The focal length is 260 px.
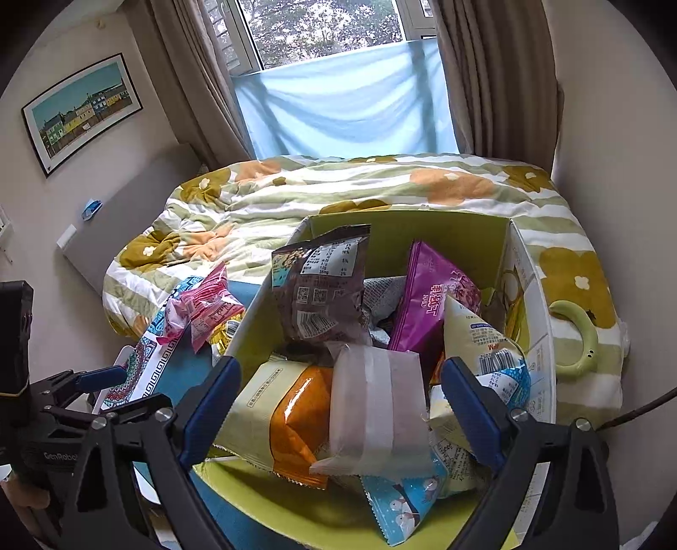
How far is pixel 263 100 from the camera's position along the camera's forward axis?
1150mm

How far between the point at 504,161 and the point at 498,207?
0.439 metres

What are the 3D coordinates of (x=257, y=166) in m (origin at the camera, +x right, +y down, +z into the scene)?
(-0.423, -0.626, 1.168)

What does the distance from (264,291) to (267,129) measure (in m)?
1.477

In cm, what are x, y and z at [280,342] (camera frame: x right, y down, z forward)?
(-6.0, 5.2, 25.0)

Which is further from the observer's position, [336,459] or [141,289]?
[141,289]

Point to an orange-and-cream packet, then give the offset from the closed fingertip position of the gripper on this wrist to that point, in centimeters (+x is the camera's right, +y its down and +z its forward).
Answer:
[279, 415], offset (-4.0, 4.2, 1.7)

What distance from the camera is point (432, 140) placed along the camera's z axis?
44.96 inches

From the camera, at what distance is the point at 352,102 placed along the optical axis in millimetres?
1087

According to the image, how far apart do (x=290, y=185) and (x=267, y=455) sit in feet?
3.352

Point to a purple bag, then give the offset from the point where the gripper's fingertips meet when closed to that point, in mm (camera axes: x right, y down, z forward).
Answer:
(431, 296), offset (77, -31, 86)

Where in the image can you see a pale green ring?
(587,336)

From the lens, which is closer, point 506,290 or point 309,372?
point 309,372

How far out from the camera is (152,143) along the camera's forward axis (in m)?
1.055

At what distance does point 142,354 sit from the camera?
399mm

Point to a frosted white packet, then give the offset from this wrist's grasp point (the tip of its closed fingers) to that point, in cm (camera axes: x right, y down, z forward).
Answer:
(376, 406), offset (1.9, 2.9, 0.6)

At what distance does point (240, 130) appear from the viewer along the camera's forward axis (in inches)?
48.02

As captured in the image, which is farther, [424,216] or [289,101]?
[289,101]

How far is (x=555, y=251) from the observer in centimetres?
49.6

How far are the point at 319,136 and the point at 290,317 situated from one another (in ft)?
4.574

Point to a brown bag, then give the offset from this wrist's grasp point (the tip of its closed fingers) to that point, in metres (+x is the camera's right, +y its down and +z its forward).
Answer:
[321,288], offset (-0.015, -0.038, 0.057)

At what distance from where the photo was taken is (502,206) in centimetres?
65.7
